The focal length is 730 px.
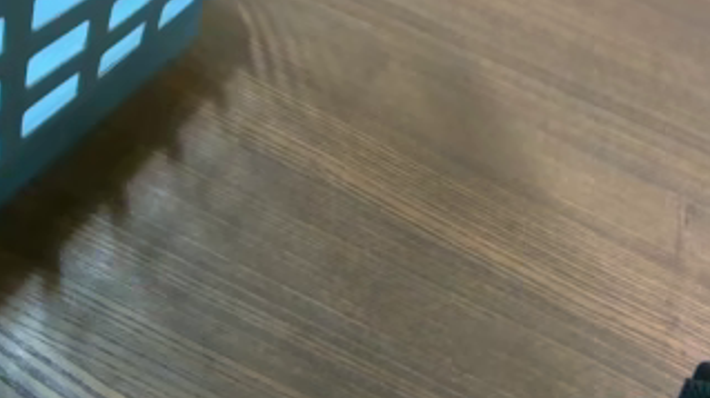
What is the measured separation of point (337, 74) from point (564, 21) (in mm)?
176

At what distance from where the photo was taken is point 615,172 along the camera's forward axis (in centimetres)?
36.8

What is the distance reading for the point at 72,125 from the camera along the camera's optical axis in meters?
0.253

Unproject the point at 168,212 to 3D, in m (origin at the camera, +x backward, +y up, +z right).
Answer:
(-0.274, -0.005, -0.072)

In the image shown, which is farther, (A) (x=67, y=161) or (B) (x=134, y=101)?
(B) (x=134, y=101)

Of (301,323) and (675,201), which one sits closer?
(301,323)

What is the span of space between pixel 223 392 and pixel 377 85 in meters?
0.179

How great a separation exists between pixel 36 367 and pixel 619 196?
10.56 inches

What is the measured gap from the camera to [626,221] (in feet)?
1.138

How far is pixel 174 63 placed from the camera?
326mm

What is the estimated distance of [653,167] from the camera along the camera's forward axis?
1.245 feet

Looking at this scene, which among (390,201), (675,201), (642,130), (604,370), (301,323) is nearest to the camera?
(301,323)

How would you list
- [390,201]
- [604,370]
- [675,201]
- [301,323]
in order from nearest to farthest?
[301,323] < [604,370] < [390,201] < [675,201]

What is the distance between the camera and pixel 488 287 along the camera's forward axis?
0.973 ft

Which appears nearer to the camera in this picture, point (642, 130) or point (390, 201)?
point (390, 201)

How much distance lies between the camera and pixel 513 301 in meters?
0.296

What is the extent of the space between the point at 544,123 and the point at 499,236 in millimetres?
90

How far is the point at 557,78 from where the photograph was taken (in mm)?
407

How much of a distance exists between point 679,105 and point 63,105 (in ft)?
1.131

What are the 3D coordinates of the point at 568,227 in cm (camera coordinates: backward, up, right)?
(-33.2, -1.2, 9.5)

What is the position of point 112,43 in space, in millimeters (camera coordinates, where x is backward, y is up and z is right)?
(-230, 51, -80)

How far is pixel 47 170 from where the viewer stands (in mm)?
269

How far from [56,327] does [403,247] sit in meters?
0.135
